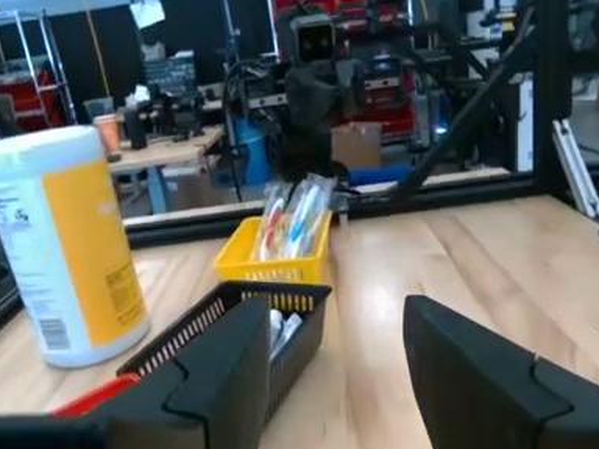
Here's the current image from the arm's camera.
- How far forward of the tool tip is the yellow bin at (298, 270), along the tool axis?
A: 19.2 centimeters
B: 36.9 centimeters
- B
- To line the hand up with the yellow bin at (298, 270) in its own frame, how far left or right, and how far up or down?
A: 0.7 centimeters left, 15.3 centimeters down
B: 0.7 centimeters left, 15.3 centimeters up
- A
